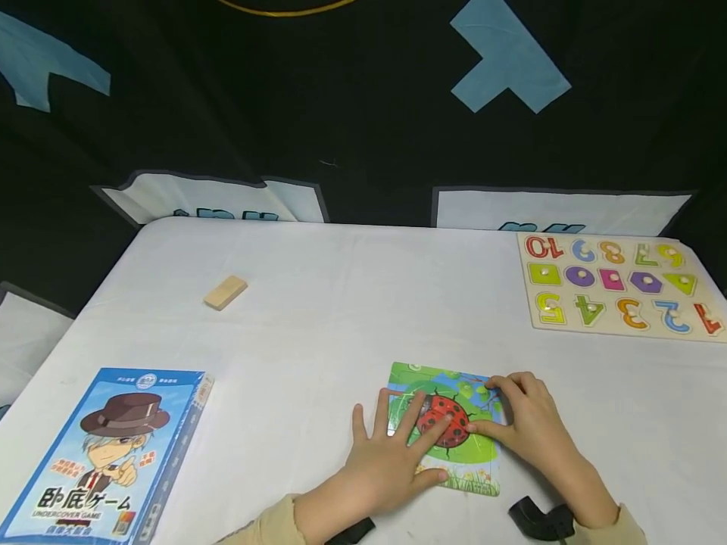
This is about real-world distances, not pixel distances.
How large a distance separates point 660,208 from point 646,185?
6.5 centimetres

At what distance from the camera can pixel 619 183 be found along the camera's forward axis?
0.545 m

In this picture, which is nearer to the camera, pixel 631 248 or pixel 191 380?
pixel 191 380

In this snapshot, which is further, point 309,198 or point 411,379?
point 309,198

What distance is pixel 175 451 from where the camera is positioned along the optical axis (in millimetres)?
427

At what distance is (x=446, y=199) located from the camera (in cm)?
61.7

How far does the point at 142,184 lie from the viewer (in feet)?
2.128

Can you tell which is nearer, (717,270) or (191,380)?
(191,380)

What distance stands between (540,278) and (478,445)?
30.7 cm

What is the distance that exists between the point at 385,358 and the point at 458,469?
170 millimetres

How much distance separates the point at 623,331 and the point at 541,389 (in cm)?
19.1

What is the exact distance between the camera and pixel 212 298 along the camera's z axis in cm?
57.9

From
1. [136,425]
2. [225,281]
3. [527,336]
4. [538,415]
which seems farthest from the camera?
[225,281]

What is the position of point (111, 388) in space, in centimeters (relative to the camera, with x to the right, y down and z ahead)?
(-29.5, 15.2, 46.8)

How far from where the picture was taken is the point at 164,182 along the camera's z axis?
65.0 centimetres

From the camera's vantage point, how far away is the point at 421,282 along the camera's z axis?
598 mm

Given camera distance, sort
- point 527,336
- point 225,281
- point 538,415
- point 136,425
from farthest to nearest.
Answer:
point 225,281
point 527,336
point 136,425
point 538,415

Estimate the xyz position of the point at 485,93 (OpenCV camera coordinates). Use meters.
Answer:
(0.154, -0.251, 0.448)

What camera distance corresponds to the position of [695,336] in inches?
19.27

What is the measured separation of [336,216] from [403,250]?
141 millimetres

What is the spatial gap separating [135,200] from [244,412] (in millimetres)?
448

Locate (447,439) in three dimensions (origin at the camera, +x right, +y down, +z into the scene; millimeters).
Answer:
(102, 224, 436)

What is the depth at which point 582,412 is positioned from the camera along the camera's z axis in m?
0.431
